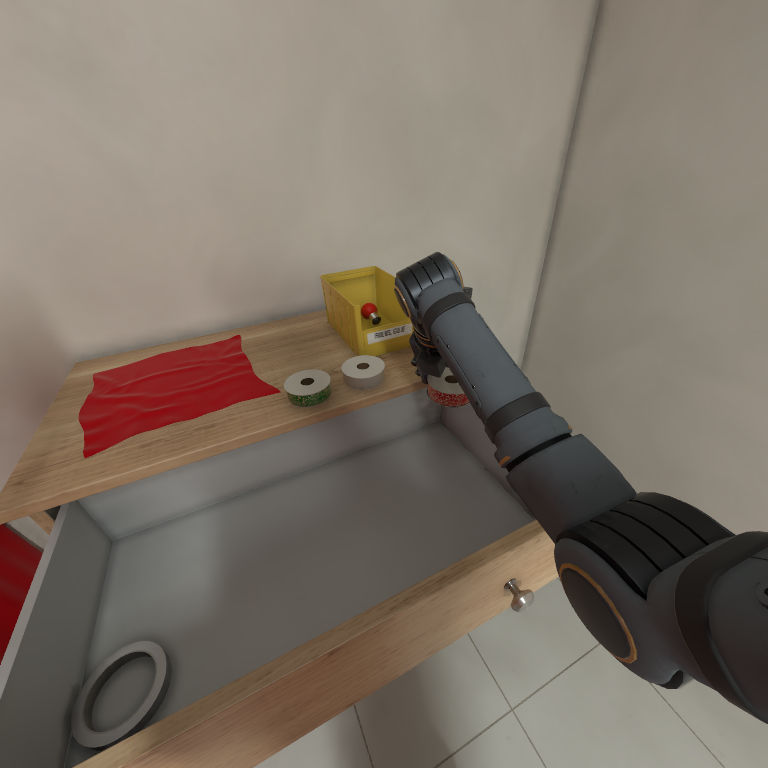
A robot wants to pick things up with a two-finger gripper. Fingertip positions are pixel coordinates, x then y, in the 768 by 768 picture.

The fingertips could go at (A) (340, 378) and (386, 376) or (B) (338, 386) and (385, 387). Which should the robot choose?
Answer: A

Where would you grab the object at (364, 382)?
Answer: [[340, 377], [386, 373]]

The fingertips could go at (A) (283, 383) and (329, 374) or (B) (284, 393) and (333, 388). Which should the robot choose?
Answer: B

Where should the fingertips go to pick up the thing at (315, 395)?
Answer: [[284, 396], [333, 386]]

